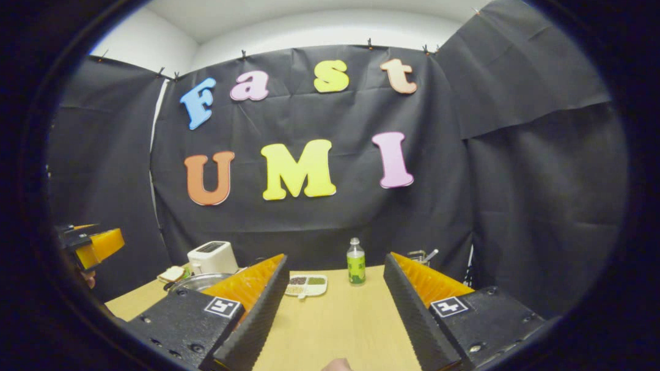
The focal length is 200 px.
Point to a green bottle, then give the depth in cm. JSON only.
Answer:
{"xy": [357, 261], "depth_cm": 63.2}

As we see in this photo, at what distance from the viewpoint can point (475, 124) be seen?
0.761 metres

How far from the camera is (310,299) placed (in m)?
0.568

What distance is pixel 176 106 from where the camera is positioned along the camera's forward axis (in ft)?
2.815

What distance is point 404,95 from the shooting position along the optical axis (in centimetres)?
93.3

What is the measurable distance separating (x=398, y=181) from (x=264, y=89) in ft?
2.941

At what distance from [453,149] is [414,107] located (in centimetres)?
32.5

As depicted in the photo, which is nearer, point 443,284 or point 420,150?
point 443,284

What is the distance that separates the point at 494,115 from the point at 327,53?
3.208ft

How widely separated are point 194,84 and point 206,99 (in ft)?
0.661

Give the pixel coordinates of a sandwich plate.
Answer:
(173, 273)

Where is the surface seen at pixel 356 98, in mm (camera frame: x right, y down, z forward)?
(139, -524, 947)

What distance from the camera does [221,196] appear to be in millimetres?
926

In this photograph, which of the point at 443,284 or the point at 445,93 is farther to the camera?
the point at 445,93

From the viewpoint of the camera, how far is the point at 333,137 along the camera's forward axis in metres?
0.943

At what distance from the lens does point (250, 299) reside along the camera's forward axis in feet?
0.268

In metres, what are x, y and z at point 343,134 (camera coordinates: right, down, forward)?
(0.067, -0.281, 0.938)

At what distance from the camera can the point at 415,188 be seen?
92.0cm
